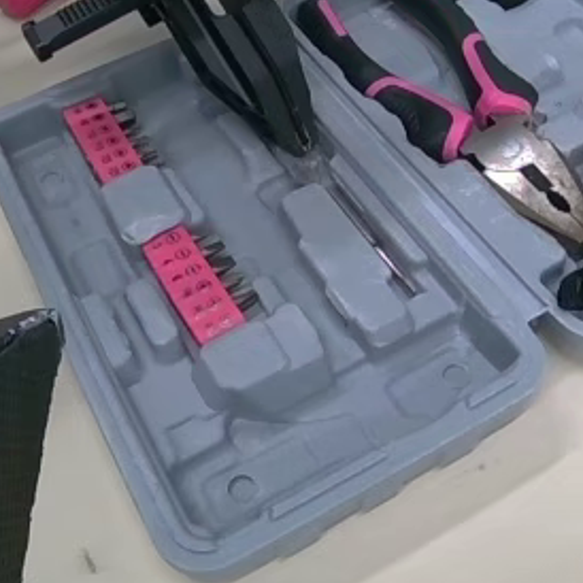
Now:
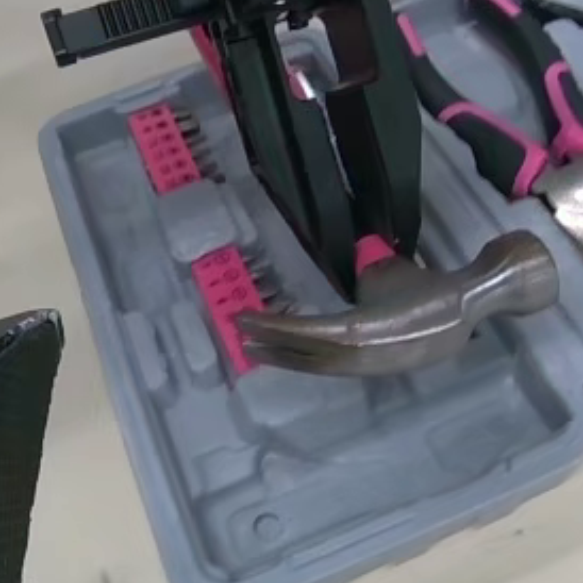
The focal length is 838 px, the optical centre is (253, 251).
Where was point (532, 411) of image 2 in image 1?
[482, 354]
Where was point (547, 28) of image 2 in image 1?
[459, 3]
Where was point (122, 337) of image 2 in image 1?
[82, 320]
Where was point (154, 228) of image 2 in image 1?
[100, 216]
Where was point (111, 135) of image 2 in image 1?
[47, 131]
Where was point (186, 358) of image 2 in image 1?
[146, 334]
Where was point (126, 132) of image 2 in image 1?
[62, 127]
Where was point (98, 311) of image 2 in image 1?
[56, 298]
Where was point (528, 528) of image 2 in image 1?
[488, 462]
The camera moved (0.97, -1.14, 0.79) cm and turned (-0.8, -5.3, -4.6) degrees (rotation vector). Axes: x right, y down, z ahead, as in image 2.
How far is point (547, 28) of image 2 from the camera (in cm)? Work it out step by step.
Same point in image 1: (459, 3)
Lens distortion: small
Without the rotation = (459, 3) rotated by (0.8, 5.3, 4.6) degrees = (565, 4)
Shift in y = 4 − 28 = -24 px
Pixels from centre = 4 − 251 = -247 px
Depth = (focal length × move down − pixels from centre × move ahead) / shift = (838 × (-1.14) − (-247) × 0.79) / (-24) = (-955.32 − (-195.13)) / (-24) = -760.19 / (-24) = 31.7 cm
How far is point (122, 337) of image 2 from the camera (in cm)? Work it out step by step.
Same point in image 1: (82, 320)
Lens distortion: small
Without the rotation = (82, 320) rotated by (0.8, 5.3, 4.6) degrees = (157, 297)
Shift in y = 297 − 337 = -40 px
Pixels from centre = 297 − 251 = 46 px
Depth = (focal length × move down − pixels from centre × move ahead) / shift = (838 × (-1.14) − 46 × 0.79) / (-40) = (-955.32 − 36.34) / (-40) = -991.66 / (-40) = 24.8 cm
